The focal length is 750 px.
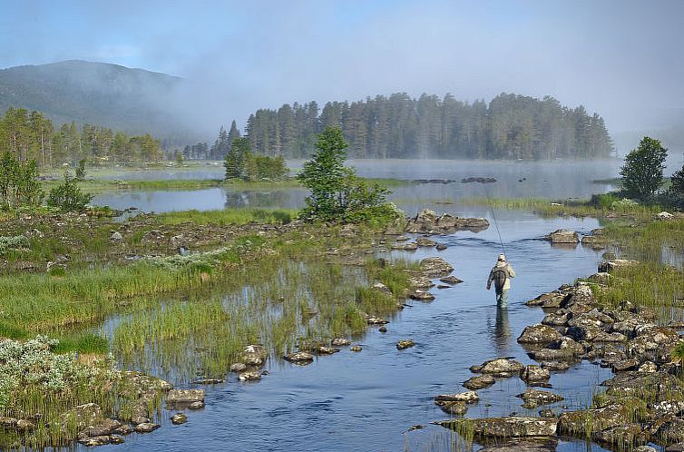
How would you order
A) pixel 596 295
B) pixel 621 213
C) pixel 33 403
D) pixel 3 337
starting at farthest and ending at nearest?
pixel 621 213
pixel 596 295
pixel 3 337
pixel 33 403

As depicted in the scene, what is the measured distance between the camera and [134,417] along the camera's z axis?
18.3 m

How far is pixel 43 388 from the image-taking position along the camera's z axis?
63.4 feet

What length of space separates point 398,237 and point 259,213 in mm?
15981

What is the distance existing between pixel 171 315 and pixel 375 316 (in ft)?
25.2

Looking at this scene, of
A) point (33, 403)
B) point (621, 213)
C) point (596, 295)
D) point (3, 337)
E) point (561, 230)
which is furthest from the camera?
point (621, 213)

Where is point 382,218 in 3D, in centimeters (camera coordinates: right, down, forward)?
(301, -58, 5616)

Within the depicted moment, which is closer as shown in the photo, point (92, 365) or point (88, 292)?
point (92, 365)

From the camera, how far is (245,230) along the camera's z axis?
177ft

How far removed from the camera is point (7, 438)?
17188 millimetres

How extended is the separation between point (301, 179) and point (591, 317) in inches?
1311

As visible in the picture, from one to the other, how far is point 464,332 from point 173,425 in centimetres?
1166

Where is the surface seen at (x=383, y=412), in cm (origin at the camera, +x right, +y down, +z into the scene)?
(105, 473, 1906)

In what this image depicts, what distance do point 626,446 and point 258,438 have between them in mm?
8167

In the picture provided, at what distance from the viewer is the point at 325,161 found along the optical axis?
56000 millimetres

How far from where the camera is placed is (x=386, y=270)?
3759cm

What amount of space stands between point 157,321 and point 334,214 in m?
31.0

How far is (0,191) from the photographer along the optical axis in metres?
69.4

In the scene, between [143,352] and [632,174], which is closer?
[143,352]

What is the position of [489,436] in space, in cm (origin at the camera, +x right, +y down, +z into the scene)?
(334, 476, 1705)

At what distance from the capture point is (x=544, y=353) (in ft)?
76.1

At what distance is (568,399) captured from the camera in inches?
749

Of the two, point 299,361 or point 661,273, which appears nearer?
point 299,361
